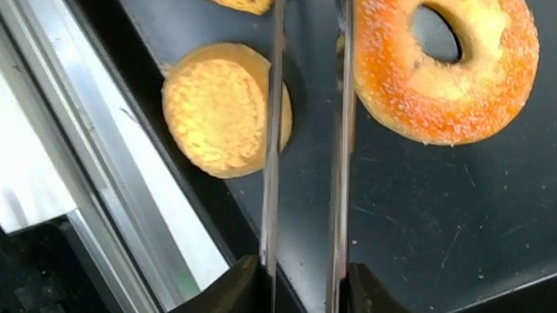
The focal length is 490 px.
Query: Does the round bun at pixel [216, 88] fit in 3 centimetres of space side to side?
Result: No
